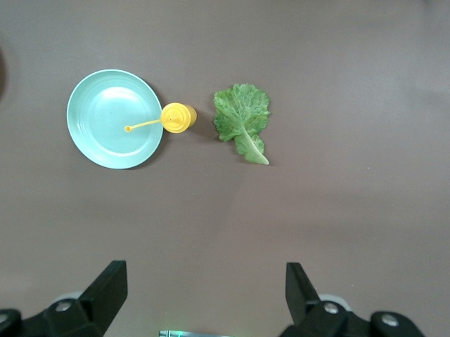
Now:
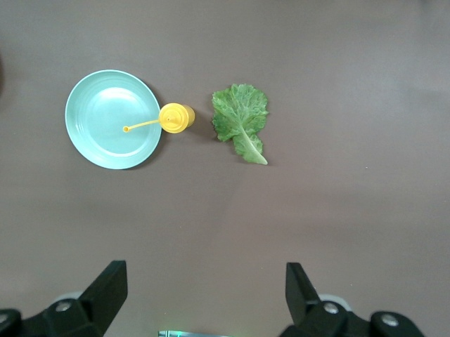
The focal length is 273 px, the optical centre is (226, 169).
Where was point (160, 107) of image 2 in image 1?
[162, 107]
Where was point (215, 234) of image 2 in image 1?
[216, 234]
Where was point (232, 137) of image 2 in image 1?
[233, 137]
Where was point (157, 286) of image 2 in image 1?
[158, 286]
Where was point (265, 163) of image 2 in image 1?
[266, 163]
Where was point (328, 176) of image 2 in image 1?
[330, 176]
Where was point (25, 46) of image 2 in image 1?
[27, 45]
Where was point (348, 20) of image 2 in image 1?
[350, 21]
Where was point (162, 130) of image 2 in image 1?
[164, 129]
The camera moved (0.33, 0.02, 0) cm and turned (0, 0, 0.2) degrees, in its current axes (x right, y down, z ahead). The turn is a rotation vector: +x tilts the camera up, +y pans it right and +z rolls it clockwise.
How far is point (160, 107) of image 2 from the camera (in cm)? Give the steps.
In image 1: (162, 107)
Lens distortion: small
Corrected for the turn = (162, 107) rotated by (0, 0, -0.2) degrees = (162, 107)
Parallax in x = 162 − 160 = 2 px, too small to triangulate
Depth by eye ≈ 56.7 cm
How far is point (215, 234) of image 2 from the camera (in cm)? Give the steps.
In image 1: (216, 234)
Lens distortion: small
Corrected for the turn = (216, 234) rotated by (0, 0, -0.2) degrees = (216, 234)
Parallax in x = 216 − 215 = 1 px, too small to triangulate
Depth by eye ≈ 61.6 cm
